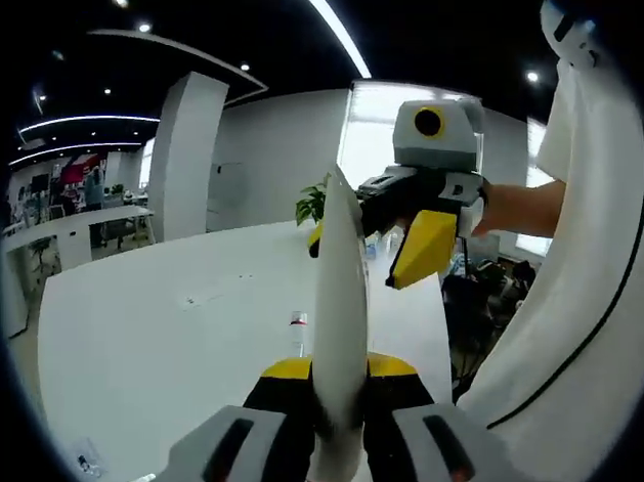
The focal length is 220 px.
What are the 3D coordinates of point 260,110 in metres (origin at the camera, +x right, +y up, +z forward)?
(-0.983, 2.072, 2.865)

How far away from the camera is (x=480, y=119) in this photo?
0.414 ft

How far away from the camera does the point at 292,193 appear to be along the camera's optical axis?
2.83m

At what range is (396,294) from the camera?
0.65 meters

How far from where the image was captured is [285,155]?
2789mm

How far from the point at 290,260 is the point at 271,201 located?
2283 millimetres

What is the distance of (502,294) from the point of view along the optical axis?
4.044 feet

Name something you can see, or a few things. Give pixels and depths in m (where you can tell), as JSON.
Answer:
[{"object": "small bottle", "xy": [298, 322], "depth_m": 0.387}, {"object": "long white table", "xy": [149, 336]}, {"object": "plant", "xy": [315, 201], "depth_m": 1.131}, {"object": "white squeeze tube", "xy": [339, 273]}]

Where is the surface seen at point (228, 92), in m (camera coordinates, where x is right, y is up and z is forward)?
(-1.571, 2.490, 2.733)

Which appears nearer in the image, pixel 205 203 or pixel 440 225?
pixel 440 225

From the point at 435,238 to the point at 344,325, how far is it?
0.188ft

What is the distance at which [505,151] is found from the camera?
5.718 ft

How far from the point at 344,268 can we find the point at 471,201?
9.5cm

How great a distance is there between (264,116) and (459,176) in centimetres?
343.9

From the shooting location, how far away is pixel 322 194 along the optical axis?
46.65 inches

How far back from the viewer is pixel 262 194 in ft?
9.85

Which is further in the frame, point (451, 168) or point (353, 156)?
point (353, 156)

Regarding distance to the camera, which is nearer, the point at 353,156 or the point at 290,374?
the point at 290,374
